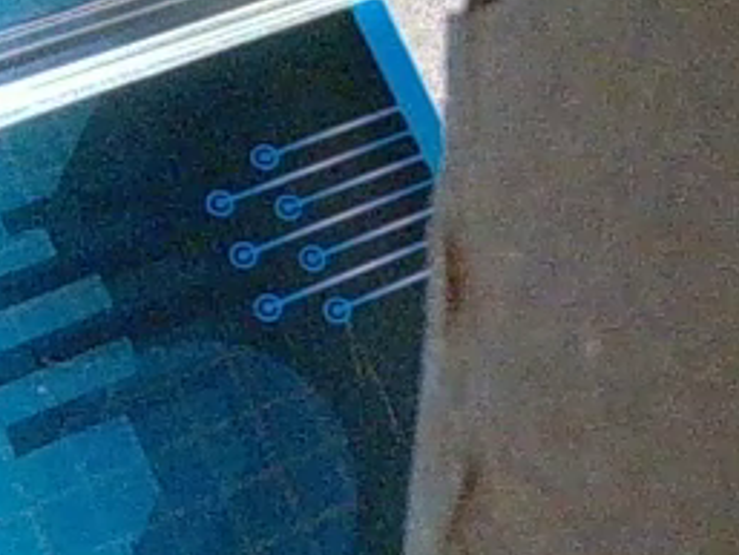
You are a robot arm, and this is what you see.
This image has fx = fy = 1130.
Looking through the camera, the surface at (360, 145) is about 74.6cm away.
The camera is separated from the surface at (326, 119) by 74.7cm.
By my estimate, the surface at (263, 481) is 67.4cm from the camera.
